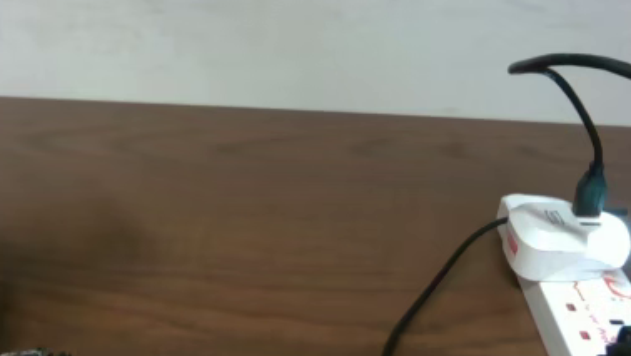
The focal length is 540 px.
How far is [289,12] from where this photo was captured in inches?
21.87

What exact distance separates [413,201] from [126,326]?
0.801ft

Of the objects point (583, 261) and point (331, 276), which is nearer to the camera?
point (583, 261)

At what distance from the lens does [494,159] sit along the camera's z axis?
0.517 meters

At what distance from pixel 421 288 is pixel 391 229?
6.7 centimetres

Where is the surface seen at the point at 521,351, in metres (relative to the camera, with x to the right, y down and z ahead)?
(0.121, 0.102, 0.312)

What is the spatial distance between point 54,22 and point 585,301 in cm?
56.1

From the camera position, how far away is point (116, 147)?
20.63 inches

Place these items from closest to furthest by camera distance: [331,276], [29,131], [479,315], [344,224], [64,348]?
1. [64,348]
2. [479,315]
3. [331,276]
4. [344,224]
5. [29,131]

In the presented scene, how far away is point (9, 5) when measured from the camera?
22.48 inches

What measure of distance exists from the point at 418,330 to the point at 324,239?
0.349 feet

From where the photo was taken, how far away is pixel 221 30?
0.569m

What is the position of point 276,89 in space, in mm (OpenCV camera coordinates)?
(-43, -97, 597)

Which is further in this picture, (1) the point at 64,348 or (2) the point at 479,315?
(2) the point at 479,315

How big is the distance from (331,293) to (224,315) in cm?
7.0

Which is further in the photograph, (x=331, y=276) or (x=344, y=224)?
(x=344, y=224)

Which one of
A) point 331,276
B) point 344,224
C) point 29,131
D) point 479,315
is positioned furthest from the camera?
point 29,131

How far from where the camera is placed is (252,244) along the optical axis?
39.6 cm

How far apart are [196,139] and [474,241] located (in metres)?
0.288

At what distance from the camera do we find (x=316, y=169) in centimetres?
49.6

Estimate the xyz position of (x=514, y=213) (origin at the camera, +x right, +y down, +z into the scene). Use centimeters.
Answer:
(13.2, 2.3, 35.7)

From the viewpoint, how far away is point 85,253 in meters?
0.385

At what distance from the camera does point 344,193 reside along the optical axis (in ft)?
1.514
